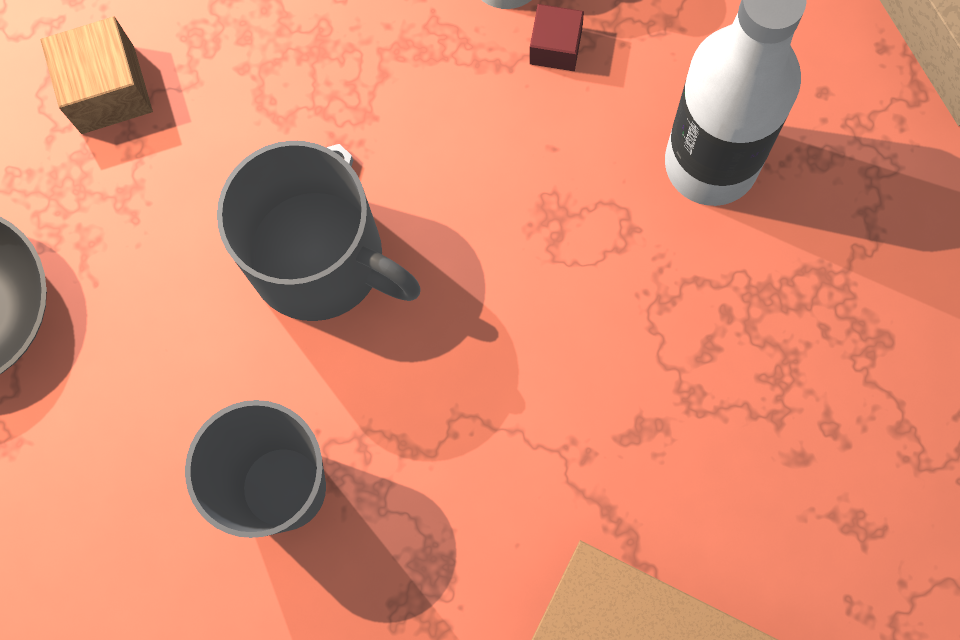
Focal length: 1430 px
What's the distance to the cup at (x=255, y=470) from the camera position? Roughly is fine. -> 87 cm from the camera.
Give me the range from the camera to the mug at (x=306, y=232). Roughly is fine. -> Roughly 90 cm from the viewpoint.
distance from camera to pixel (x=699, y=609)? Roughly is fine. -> 81 cm or so.
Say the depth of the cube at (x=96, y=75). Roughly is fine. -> About 88 cm from the camera.
